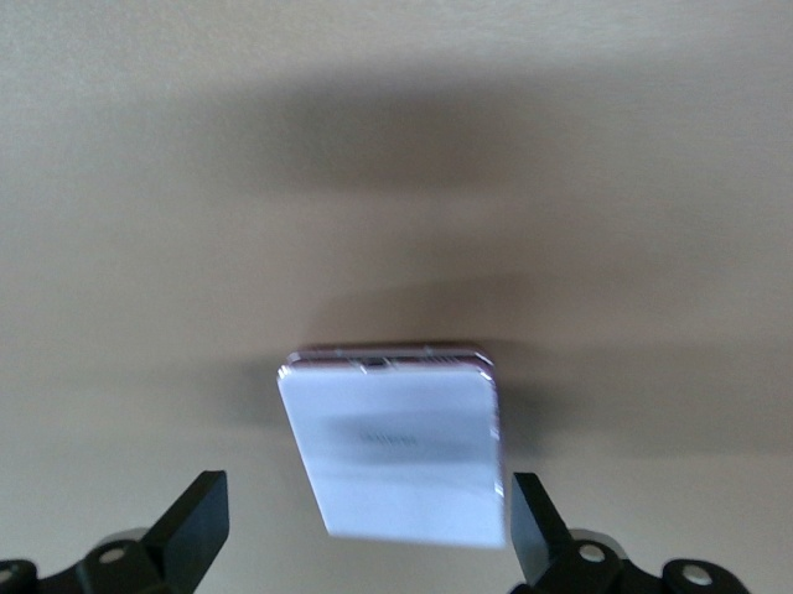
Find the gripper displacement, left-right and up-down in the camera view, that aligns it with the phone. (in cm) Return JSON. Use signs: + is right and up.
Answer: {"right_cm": 0.8, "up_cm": 2.3}
